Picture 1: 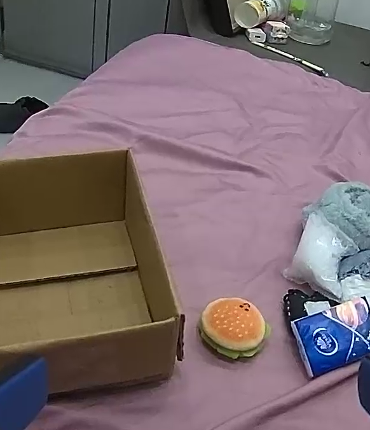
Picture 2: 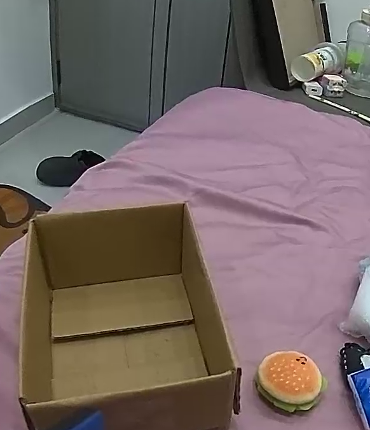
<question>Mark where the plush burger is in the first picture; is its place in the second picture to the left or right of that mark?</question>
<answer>right</answer>
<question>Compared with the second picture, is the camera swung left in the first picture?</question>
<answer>no</answer>
